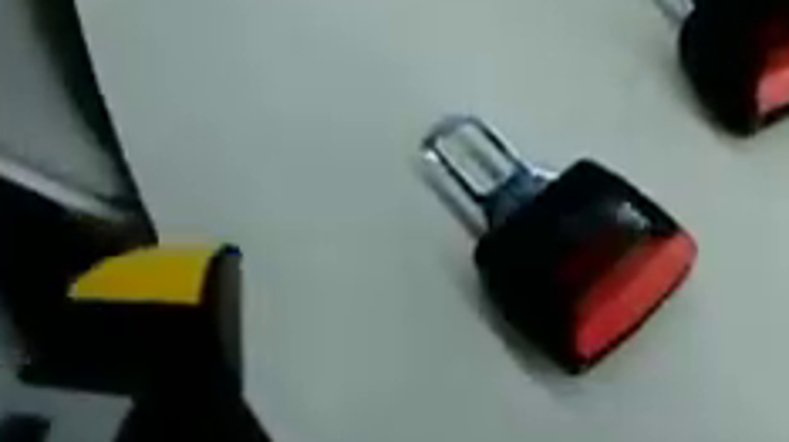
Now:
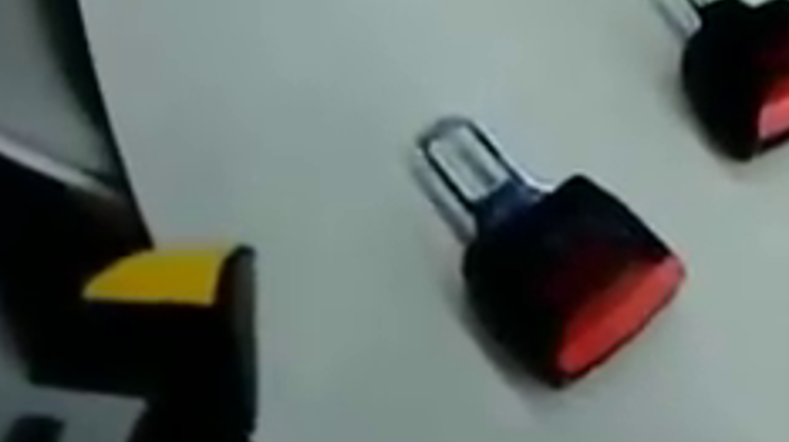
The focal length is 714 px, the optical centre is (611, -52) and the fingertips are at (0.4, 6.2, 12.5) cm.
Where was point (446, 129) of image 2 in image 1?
[452, 127]
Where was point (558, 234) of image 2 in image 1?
[568, 220]
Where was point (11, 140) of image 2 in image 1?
[21, 166]
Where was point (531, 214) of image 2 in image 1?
[539, 202]
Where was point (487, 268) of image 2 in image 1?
[499, 259]
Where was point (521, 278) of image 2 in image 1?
[533, 266]
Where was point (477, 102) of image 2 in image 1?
[480, 100]
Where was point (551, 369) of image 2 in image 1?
[568, 355]
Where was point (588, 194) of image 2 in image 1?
[595, 177]
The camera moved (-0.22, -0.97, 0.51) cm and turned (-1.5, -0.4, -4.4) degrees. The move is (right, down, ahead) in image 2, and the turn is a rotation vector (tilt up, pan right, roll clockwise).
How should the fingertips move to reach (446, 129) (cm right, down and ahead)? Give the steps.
Same point in image 1: (452, 127)
Lens distortion: small
Corrected for the turn = (452, 127) rotated by (1.5, 0.4, 4.4) degrees = (446, 95)
Disparity in y = 95 - 129 = -34 px
Pixels from centre = 95 - (-52) = 147 px
Depth = (focal length * move down - pixels from centre * move ahead) / disparity = (714 * (-0.97) - 147 * 0.51) / (-34) = (-692.58 - 74.97) / (-34) = -767.55 / (-34) = 22.6 cm
Right of the camera: about -5.4 cm
Down from the camera: about 6.0 cm
Offset = (right, down, depth) - fingertips = (-5.4, 6.0, 22.6) - (0.4, 6.2, 12.5) = (-5.8, -0.2, 10.1) cm
Between the fingers? no
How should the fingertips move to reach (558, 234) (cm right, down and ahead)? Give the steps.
Same point in image 1: (568, 220)
Lens distortion: too large to triangulate
Depth: about 18.5 cm
Right of the camera: about -1.5 cm
Down from the camera: about 7.9 cm
Offset = (right, down, depth) - fingertips = (-1.5, 7.9, 18.5) - (0.4, 6.2, 12.5) = (-1.9, 1.7, 6.0) cm
Between the fingers? no
